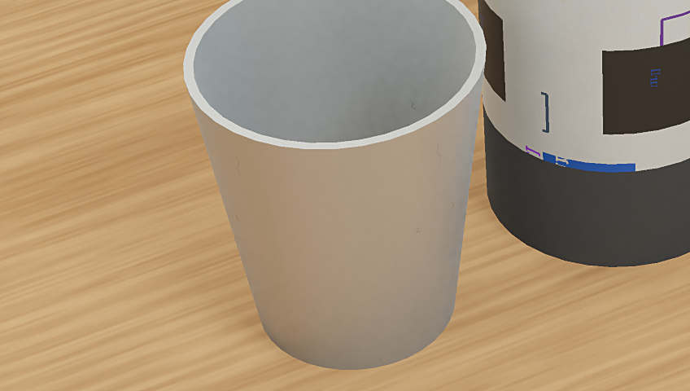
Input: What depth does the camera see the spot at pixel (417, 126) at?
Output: Its depth is about 74.3 centimetres.
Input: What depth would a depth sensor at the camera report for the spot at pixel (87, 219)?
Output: 88.0 centimetres or so.
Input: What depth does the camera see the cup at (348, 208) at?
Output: 75.7 centimetres.
